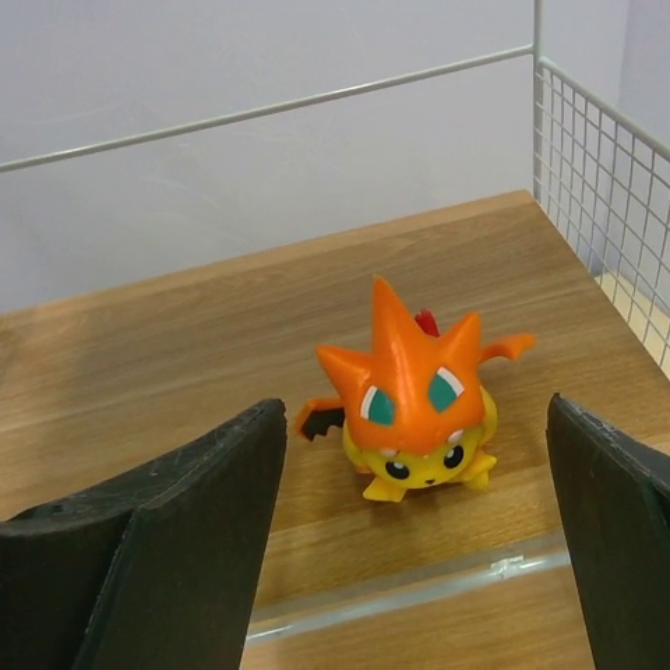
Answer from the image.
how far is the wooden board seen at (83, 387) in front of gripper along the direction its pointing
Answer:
Estimated 0.051 meters.
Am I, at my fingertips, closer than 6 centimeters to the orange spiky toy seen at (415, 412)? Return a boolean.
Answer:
True
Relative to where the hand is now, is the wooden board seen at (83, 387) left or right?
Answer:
Going by the photo, left.
